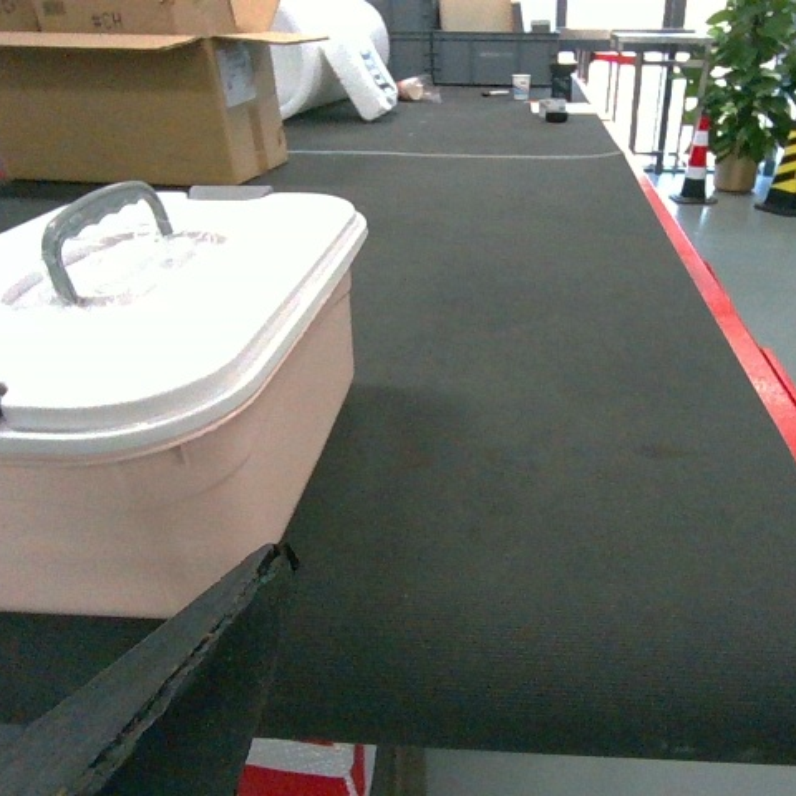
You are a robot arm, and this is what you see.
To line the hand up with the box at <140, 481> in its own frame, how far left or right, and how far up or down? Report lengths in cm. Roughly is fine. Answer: Go 16 centimetres left and 10 centimetres down.
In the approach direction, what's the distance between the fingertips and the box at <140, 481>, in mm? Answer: Still 148 millimetres.
